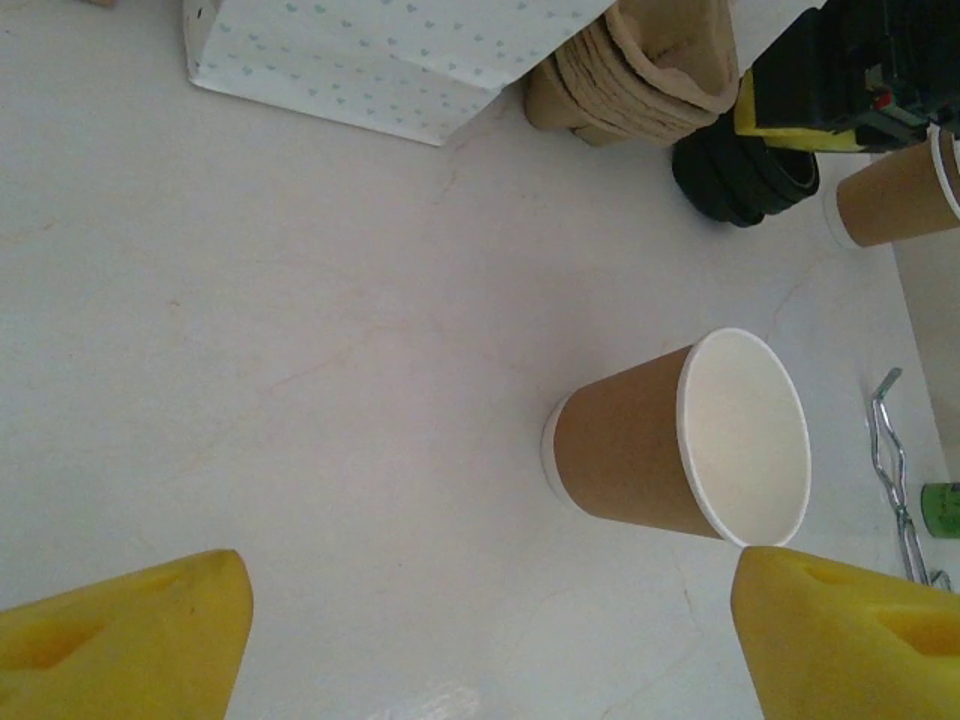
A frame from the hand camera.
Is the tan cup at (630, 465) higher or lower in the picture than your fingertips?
In the picture, the tan cup at (630, 465) appears higher than the fingertips.

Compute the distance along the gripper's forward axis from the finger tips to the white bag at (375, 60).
Along where the gripper points, the separation between its tips and the white bag at (375, 60) is 17.4 cm.

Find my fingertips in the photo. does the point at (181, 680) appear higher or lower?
In the photo, the point at (181, 680) appears lower than the fingertips.

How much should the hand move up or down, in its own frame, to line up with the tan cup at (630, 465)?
The up/down offset of the tan cup at (630, 465) from the tool axis, in the end effector's frame, is 6.6 cm down.

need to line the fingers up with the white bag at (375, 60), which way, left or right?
The side of the gripper that the white bag at (375, 60) is on is the left.

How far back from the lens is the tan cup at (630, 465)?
From the viewpoint of this photo, the tan cup at (630, 465) is 23.1 cm away.

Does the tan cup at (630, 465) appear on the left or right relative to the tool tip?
The lateral correction needed for the tan cup at (630, 465) is to the right.

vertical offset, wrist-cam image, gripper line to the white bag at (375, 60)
From the hand camera's perspective, the white bag at (375, 60) is offset from the gripper centerline by 7.8 cm up.

